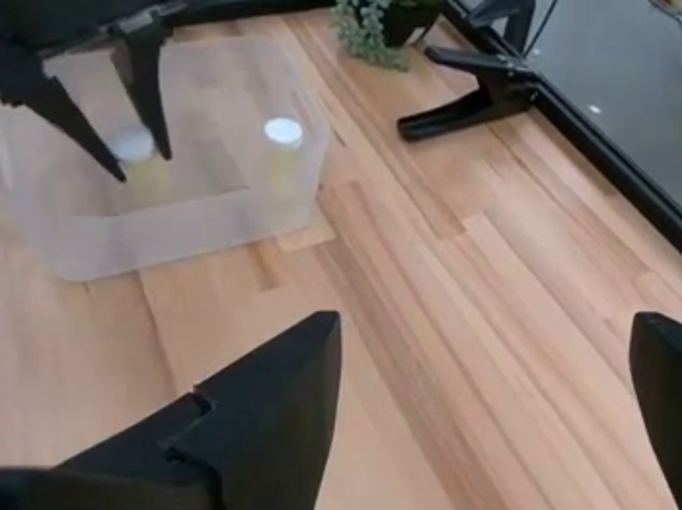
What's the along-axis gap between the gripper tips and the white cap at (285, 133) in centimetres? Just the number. 33.5
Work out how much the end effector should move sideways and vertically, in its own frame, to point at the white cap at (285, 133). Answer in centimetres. 11.4 left, then 3.6 down
